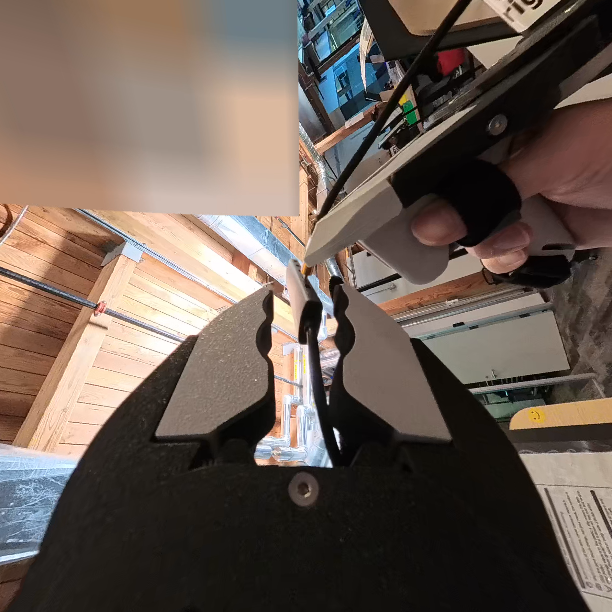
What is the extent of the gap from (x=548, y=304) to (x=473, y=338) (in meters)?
0.979

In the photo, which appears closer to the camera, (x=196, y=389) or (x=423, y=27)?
(x=196, y=389)

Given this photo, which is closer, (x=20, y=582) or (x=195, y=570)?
(x=195, y=570)

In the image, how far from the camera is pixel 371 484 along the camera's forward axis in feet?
0.164

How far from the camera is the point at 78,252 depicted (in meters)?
2.114

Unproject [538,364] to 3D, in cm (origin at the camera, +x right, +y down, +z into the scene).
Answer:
(336.0, 85.8, 373.8)

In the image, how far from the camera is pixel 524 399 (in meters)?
4.480

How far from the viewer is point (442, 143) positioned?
9.5 cm

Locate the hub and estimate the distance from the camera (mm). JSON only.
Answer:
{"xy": [299, 290], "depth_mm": 133}

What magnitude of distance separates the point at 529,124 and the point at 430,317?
5252 mm

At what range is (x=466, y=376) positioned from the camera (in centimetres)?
416.0

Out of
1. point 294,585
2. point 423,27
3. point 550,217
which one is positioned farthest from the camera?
point 423,27

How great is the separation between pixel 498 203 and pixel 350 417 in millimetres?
100

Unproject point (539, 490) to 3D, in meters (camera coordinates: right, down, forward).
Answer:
(0.391, 0.309, 0.431)

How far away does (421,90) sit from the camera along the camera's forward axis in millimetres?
3839

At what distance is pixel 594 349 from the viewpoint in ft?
8.841

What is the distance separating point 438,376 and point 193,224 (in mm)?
3597

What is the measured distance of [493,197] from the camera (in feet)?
0.335
